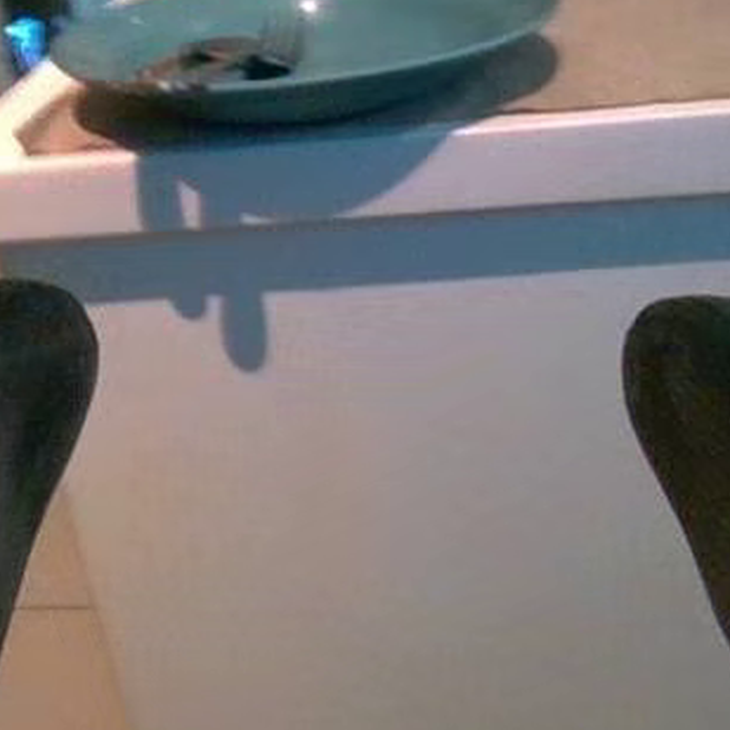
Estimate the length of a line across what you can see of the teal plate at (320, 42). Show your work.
Real size ≈ 21.5 cm
Opposite edges: (55, 67), (547, 22)
Apparent size = sqrt((547 - 55)^2 + (67 - 22)^2) = 494 px
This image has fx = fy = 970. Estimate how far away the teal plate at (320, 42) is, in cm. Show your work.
Depth = focal length * real size / apparent size = 970 * 21.5 / 494 = 42.2 cm
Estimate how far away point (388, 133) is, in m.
0.348
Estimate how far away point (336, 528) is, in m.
0.436
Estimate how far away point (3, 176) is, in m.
0.369
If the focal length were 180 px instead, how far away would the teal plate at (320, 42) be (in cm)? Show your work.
Depth = focal length * real size / apparent size = 180 * 21.5 / 494 = 7.8 cm
